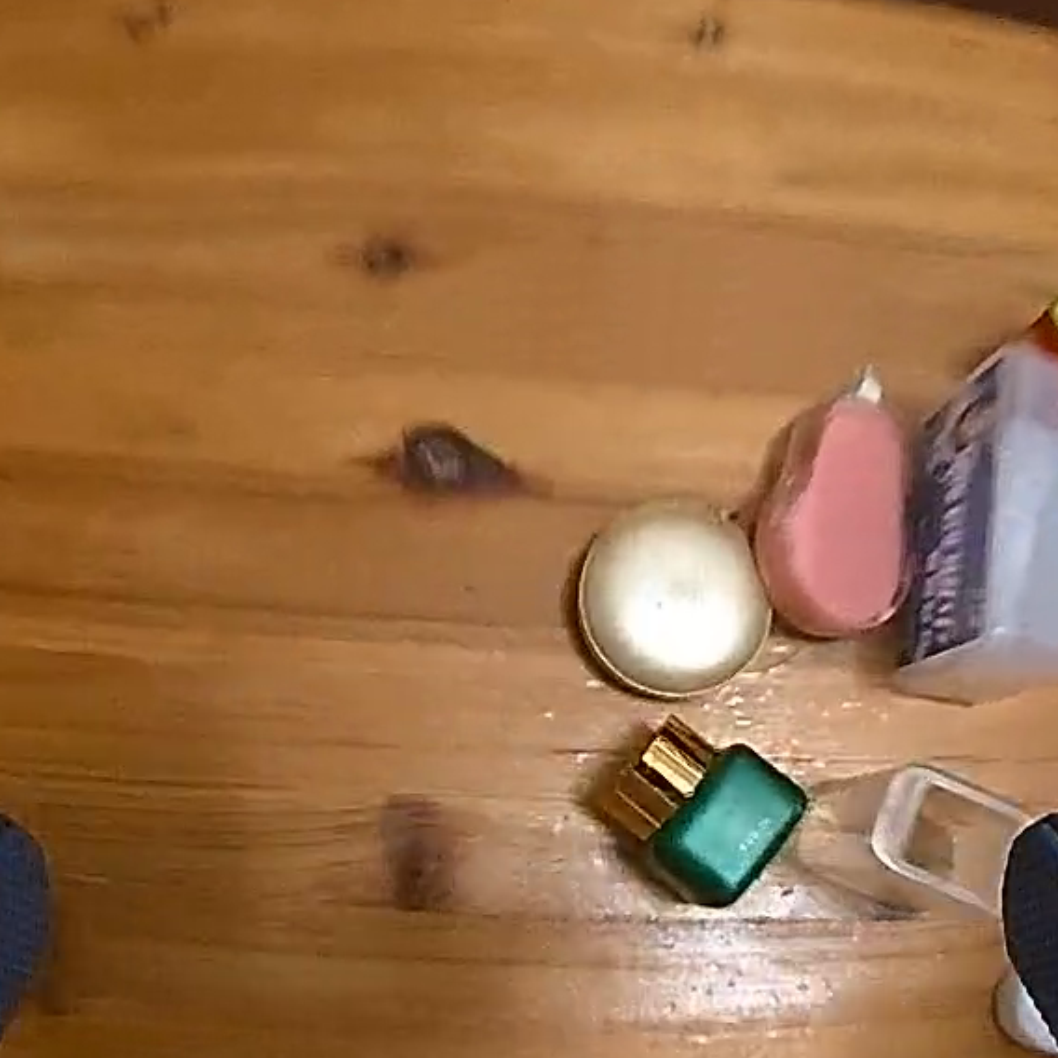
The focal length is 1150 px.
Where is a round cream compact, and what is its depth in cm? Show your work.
Pixel: (673, 596)
Edges: (633, 508), (697, 695)
Size in pixels = √((697 − 633)² + (695 − 508)²) = 198 px
Actual size ≈ 5.2 cm
Depth = focal length × actual size ÷ size in pixels = 1150 × 5.2 ÷ 198 = 30.2 cm
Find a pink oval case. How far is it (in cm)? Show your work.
Pixel: (835, 518)
Edges: (826, 401), (826, 639)
Size in pixels = 639 − 401 = 238 px
Actual size ≈ 6.7 cm
Depth = focal length × actual size ÷ size in pixels = 1150 × 6.7 ÷ 238 = 32.4 cm
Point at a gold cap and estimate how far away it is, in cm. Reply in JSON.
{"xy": [671, 768], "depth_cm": 26.8}
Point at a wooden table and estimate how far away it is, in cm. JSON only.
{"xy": [179, 406], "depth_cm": 32.5}
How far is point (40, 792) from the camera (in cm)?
28.9
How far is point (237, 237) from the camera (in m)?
0.342
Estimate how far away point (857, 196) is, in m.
0.357
